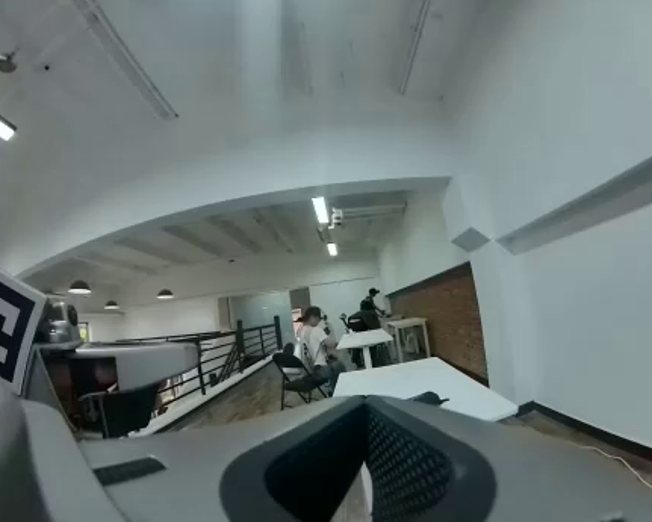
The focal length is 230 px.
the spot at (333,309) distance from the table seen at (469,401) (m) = 4.27
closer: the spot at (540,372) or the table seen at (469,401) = table seen at (469,401)
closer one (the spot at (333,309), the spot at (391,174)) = spot at (391,174)
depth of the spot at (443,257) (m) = 2.24
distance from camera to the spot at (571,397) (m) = 0.76
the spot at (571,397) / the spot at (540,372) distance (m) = 0.28
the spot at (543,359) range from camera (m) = 1.02
